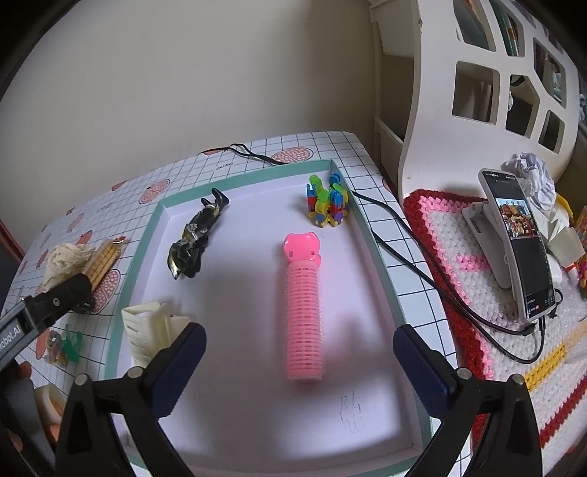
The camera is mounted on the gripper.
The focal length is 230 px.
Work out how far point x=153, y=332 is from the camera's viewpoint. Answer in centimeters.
Estimated at 11.8 cm.
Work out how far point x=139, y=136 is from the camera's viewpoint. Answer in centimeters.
Estimated at 39.9 cm.
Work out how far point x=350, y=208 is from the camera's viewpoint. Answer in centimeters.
Estimated at 20.3 cm.
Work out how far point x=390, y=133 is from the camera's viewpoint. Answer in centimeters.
Estimated at 33.5 cm.
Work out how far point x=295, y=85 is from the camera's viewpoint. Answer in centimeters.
Estimated at 36.6 cm.
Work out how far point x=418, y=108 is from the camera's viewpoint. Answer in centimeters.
Estimated at 15.5 cm.
